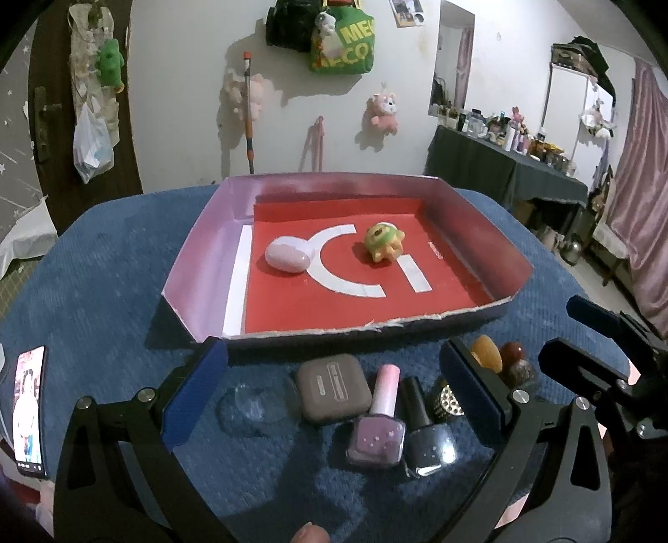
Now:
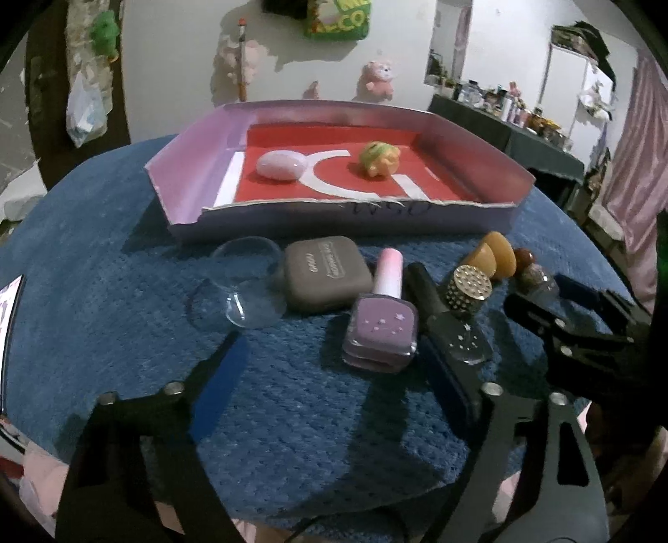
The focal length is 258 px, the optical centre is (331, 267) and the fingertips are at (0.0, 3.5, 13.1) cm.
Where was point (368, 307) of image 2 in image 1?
[366, 426]
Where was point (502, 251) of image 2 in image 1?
[489, 356]
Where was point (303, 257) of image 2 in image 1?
[314, 380]
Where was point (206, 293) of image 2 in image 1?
[231, 401]
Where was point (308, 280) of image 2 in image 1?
[318, 404]
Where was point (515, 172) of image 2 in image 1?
[515, 257]
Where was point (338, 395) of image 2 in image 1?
[342, 487]
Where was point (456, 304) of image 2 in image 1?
[440, 415]
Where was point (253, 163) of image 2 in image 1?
[261, 248]
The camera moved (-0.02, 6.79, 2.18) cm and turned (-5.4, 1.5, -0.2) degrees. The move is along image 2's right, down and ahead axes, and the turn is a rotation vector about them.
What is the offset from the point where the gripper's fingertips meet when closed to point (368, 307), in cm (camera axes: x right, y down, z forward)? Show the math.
In image 1: (366, 426)
Lens distortion: too large to triangulate
Depth ≈ 13.1 cm
Right of the camera = (x − centre x) × depth ÷ focal length = (368 − 331) × 13.1 ÷ 258 = 1.9 cm
Down from the camera = (y − centre y) × depth ÷ focal length = (307 − 267) × 13.1 ÷ 258 = 2.0 cm
From the fingertips = (right, down, depth) − fingertips = (1.9, 2.0, 13.1) − (0.0, 3.5, 13.1) = (1.9, -1.5, 0.0) cm
Would closing now pinch that exact spot? maybe
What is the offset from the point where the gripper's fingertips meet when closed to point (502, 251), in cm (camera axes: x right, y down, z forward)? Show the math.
In image 1: (489, 356)
Lens distortion: too large to triangulate
Depth ≈ 15.9 cm
Right of the camera ≈ 12.6 cm
Down from the camera ≈ -1.2 cm
From the fingertips = (right, down, depth) − fingertips = (12.6, -1.2, 15.9) − (0.0, 3.5, 13.1) = (12.6, -4.7, 2.8) cm
Would closing now pinch that exact spot? no
